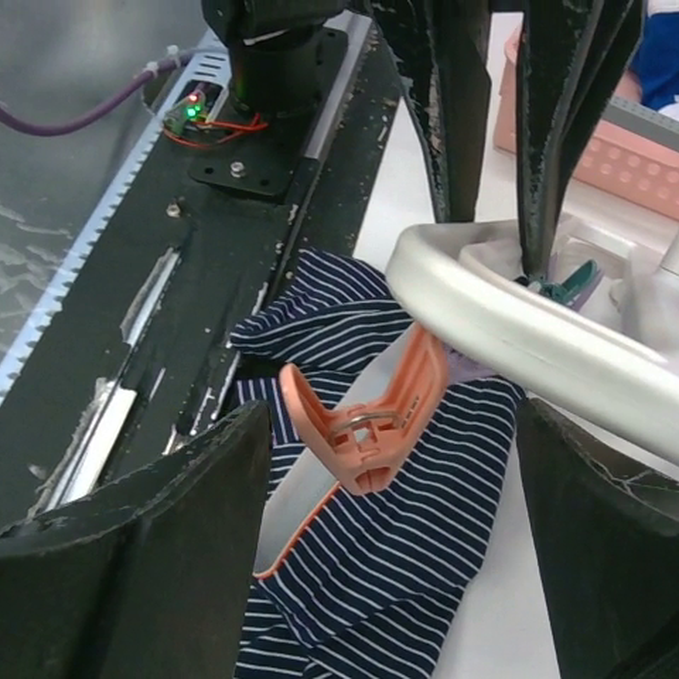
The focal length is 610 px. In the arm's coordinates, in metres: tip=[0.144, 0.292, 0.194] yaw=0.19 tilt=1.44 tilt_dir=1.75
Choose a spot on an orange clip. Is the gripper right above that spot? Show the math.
Orange clip: pixel (362, 437)
Where the gripper would land: (392, 410)
Error right in the picture ≈ -0.007 m
Error up in the picture ≈ -0.009 m
Picture right, in the arm's axes = (cos(yaw), sin(yaw)) = (cos(0.19), sin(0.19)) = (0.982, 0.189)
Picture up, in the arm's axes = (-sin(yaw), cos(yaw)) = (-0.189, 0.982)
Move = error right × picture right + error up × picture up = -0.007 × (0.982, 0.189) + (-0.009) × (-0.189, 0.982) = (-0.005, -0.010) m
Goal = tip + move = (0.144, 0.292) + (-0.005, -0.010) = (0.139, 0.282) m
Length of the move = √((-0.005)² + (-0.010)²) = 0.011 m
Lined up (within 0.02 m)? 0.011 < 0.02, so yes
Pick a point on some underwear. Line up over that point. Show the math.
Underwear: pixel (350, 614)
Where the gripper would land: (392, 410)
Error right in the picture ≈ 0.000 m
Error up in the picture ≈ -0.025 m
Picture right, in the arm's axes = (cos(yaw), sin(yaw)) = (cos(0.19), sin(0.19)) = (0.982, 0.189)
Picture up, in the arm's axes = (-sin(yaw), cos(yaw)) = (-0.189, 0.982)
Move = error right × picture right + error up × picture up = 0.000 × (0.982, 0.189) + (-0.025) × (-0.189, 0.982) = (0.005, -0.025) m
Goal = tip + move = (0.144, 0.292) + (0.005, -0.025) = (0.149, 0.267) m
Length of the move = √(0.005² + (-0.025)²) = 0.025 m
Lined up to begin with (within 0.02 m)? 0.025 ≥ 0.02, so no
